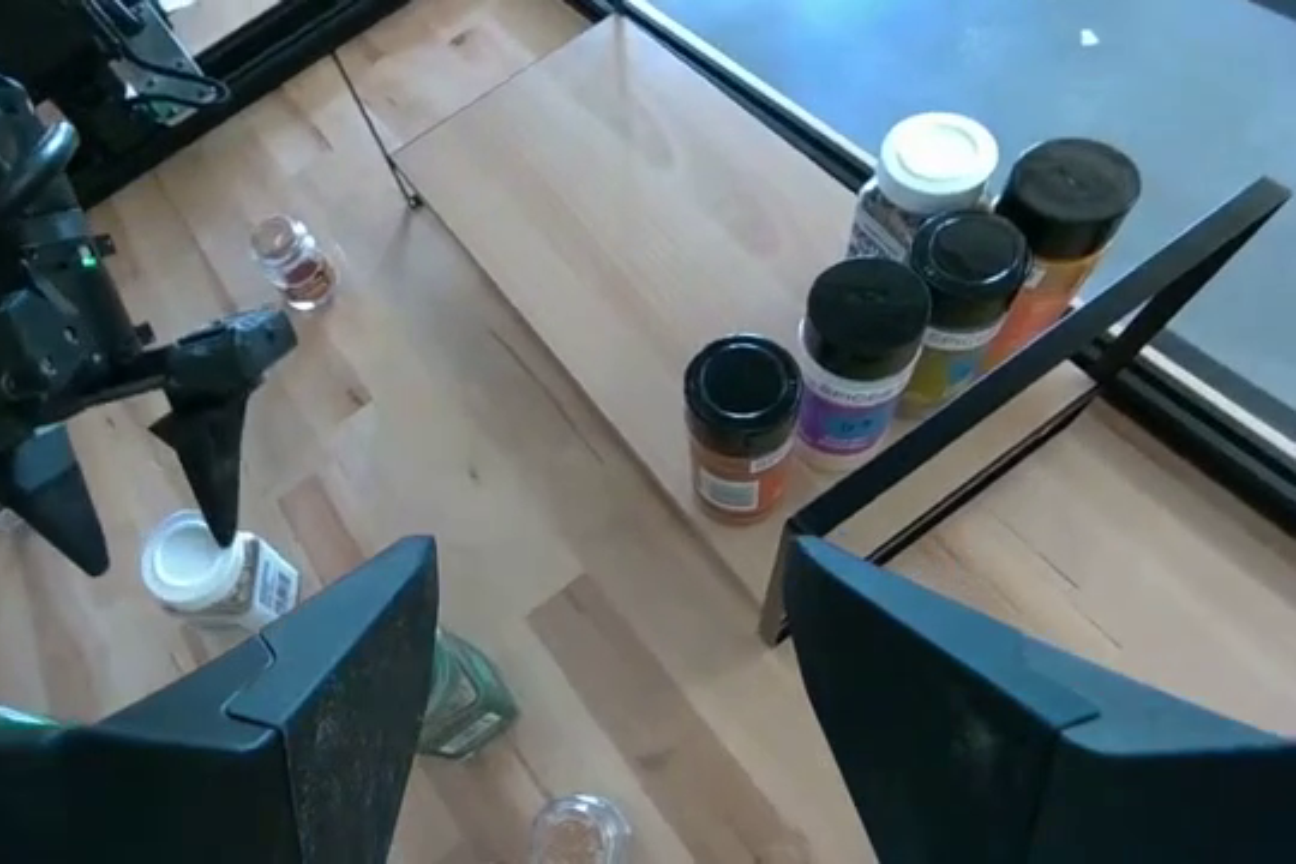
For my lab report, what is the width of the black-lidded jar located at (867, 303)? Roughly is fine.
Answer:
About 4 centimetres across.
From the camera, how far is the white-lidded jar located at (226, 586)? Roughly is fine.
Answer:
Estimated at 38 centimetres.
